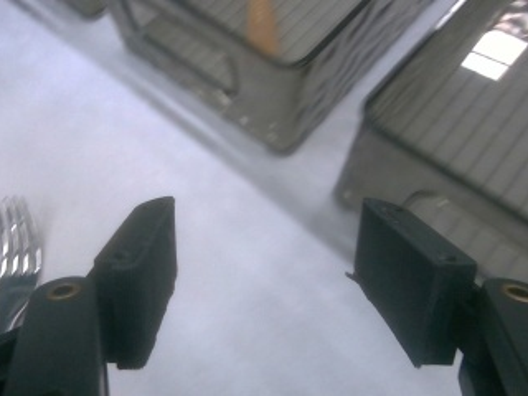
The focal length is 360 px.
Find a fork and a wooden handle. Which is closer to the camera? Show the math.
Fork: at (18, 241), depth ~ 20.7 cm
Wooden handle: at (261, 25), depth ~ 23.0 cm
Comparison: 20.7 < 23.0
Closer: fork
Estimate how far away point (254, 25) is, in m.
0.230
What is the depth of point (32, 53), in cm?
26.1
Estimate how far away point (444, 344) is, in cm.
7.1
